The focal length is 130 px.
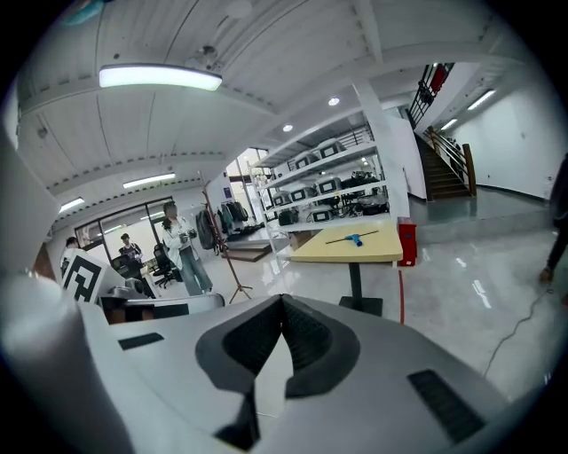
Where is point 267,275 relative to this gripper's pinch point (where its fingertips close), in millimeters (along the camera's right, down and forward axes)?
(-252, 710, 2087)

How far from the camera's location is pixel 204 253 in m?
4.084

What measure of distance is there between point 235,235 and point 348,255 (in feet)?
16.198

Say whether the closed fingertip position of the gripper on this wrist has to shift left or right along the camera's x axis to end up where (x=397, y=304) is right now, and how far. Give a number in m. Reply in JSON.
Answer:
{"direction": "right", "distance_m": 0.994}

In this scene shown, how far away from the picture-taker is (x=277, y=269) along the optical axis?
2.313 meters

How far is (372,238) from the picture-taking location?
68.1cm

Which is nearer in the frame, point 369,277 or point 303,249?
point 303,249

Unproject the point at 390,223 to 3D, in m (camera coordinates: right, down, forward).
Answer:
(0.766, -0.052, 0.801)

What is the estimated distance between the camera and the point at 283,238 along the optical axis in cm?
315.5

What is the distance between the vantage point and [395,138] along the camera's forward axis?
1189 millimetres

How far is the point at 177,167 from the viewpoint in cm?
273.3

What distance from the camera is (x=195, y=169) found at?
334.6 centimetres

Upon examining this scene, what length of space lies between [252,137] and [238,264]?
2.916m

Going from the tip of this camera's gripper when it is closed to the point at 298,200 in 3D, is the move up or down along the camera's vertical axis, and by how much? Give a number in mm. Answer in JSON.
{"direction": "up", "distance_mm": 483}

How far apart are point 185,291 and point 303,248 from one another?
2794 millimetres

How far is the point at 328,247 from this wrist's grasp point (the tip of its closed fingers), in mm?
709

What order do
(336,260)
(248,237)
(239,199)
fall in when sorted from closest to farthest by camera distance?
1. (336,260)
2. (248,237)
3. (239,199)

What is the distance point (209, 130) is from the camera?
6.634 ft

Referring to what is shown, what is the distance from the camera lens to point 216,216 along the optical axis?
4.751m

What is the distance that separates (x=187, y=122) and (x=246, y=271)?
2.898 metres

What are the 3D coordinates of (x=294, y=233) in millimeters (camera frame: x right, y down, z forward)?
(185, 56, 2182)

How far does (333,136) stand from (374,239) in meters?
1.808

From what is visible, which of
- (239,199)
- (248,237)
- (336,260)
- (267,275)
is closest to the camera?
(336,260)

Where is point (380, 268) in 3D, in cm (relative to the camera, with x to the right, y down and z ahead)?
(119.6, 46.7, 140.5)

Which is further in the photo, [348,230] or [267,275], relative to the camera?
[267,275]

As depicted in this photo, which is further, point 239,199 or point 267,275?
point 239,199

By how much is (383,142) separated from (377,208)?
0.869 m
